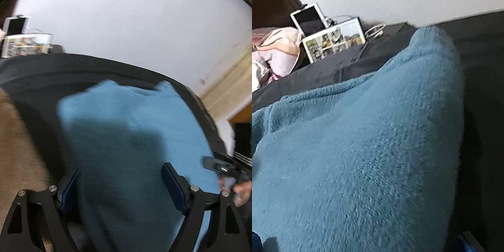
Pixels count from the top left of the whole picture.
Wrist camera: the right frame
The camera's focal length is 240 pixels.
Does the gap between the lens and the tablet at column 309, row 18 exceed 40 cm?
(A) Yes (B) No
(A)
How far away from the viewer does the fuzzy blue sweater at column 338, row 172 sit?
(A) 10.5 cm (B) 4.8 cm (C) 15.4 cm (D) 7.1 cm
(A)
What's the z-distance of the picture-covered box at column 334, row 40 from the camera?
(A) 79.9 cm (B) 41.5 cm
(A)
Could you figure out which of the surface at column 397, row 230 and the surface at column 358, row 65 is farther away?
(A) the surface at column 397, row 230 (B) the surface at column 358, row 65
(B)
